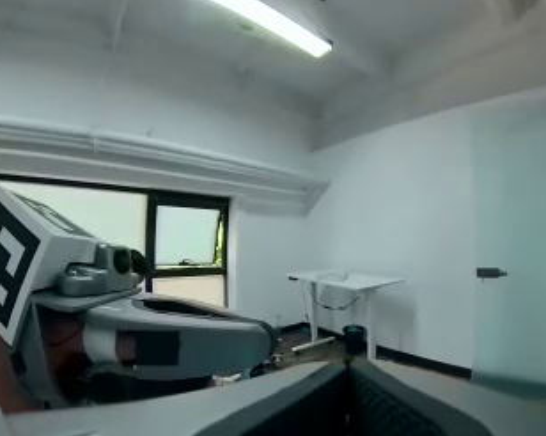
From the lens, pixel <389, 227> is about 2.50 m away.
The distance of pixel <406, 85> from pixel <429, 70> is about 0.30 m.
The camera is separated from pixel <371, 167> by 2.75 m.
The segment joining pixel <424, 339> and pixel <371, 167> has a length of 1.86 m.
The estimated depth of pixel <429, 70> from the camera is 2.22 m.
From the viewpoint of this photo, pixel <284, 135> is 3.44 m away.
